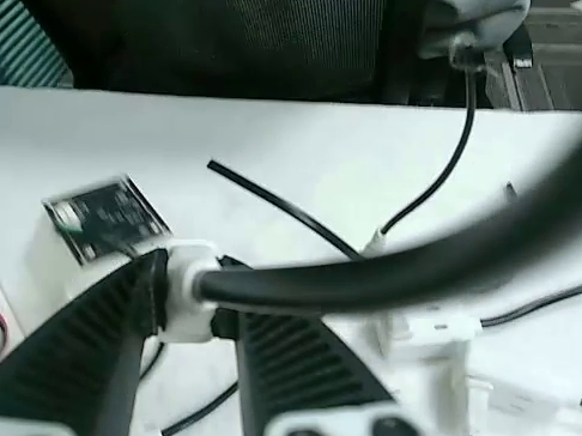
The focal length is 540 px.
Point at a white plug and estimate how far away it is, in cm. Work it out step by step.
Location: (430, 332)
Opposite edges: (378, 336), (480, 327)
Span in pixels = √((480 − 378)² + (336 − 327)²) = 102 px
Physical span ≈ 5.6 cm
Depth = focal length × physical span ÷ span in pixels = 540 × 5.6 ÷ 102 = 29.6 cm
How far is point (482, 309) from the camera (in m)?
0.323
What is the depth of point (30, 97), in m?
0.529
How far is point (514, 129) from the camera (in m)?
0.422
